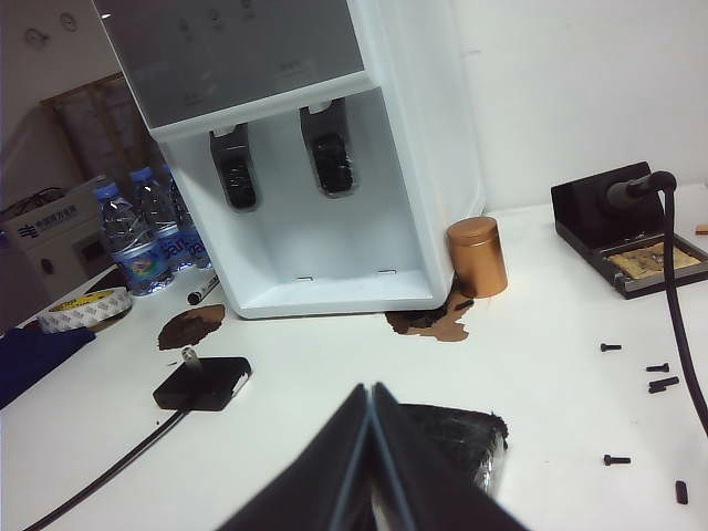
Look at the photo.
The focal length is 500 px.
**Question:** How far does the camera sit from the sponge seen at [459, 437]?
(A) 2 in
(B) 6 in
(C) 4 in
(D) 11 in
**Answer:** (D)

**Question:** How far does the camera sit from point [3, 169]?
(A) 76 in
(B) 114 in
**Answer:** (A)

**Question:** How far does the camera sit from point [19, 126]?
(A) 141 in
(B) 24 in
(C) 43 in
(D) 78 in
**Answer:** (D)

**Question:** How far does the camera sit from point [486, 70]?
(A) 15 in
(B) 22 in
**Answer:** (B)

**Question:** How far does the camera sit from point [355, 51]?
(A) 10 in
(B) 14 in
**Answer:** (B)

**Question:** How far does the camera sit from point [199, 299]?
(A) 26 in
(B) 50 in
**Answer:** (A)

**Question:** How far does point [538, 285] lie from the point of view of this shot?
(A) 174 in
(B) 38 in
(C) 18 in
(D) 81 in
**Answer:** (C)

**Question:** What's the camera depth reading for point [534, 448]?
(A) 19 in
(B) 12 in
**Answer:** (B)

